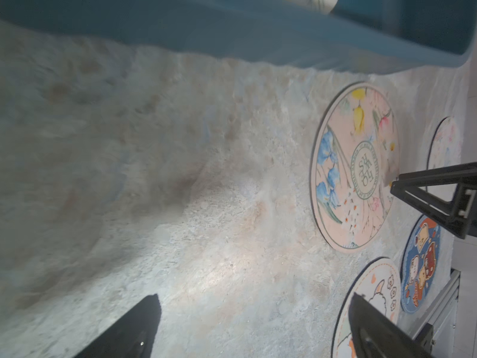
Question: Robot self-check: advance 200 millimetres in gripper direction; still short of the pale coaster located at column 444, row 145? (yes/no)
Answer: Yes.

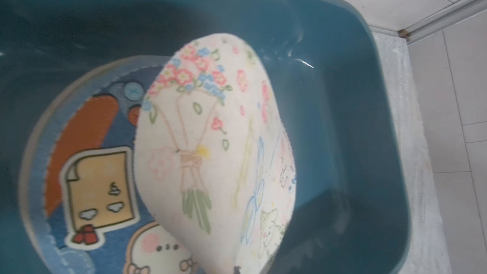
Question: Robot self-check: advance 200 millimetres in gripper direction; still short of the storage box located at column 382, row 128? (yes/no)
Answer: No.

